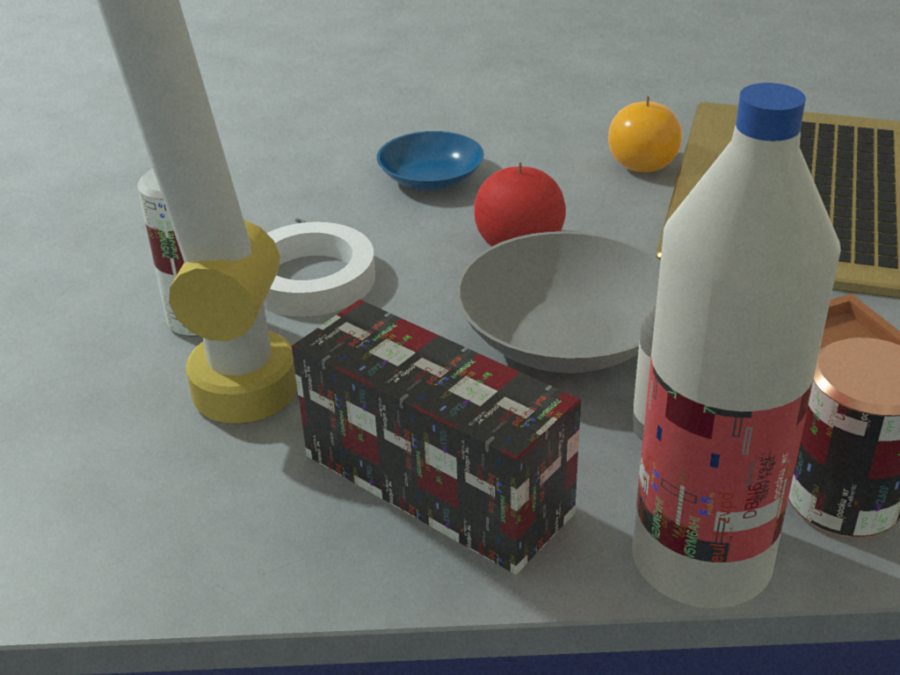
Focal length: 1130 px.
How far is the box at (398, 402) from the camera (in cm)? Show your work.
Real span ≈ 20.9 cm
Edge pixels: (294, 343), (575, 502)
Span in the image = √((575 - 294)² + (502 - 343)²) = 323 px
Distance = focal length × real span / span in the image = 1130 × 20.9 / 323 = 73.1 cm
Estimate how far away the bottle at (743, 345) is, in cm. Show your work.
Real span ≈ 8.5 cm
Edge pixels: (654, 327), (816, 361)
Span in the image = √((816 - 654)² + (361 - 327)²) = 166 px
Distance = focal length × real span / span in the image = 1130 × 8.5 / 166 = 57.9 cm
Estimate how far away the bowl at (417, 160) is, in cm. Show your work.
Real span ≈ 10.2 cm
Edge pixels: (377, 160), (482, 160)
Span in the image = 482 - 377 = 105 px
Distance = focal length × real span / span in the image = 1130 × 10.2 / 105 = 109.8 cm
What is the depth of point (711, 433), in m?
0.601
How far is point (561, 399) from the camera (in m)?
0.686
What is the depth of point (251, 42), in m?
1.413
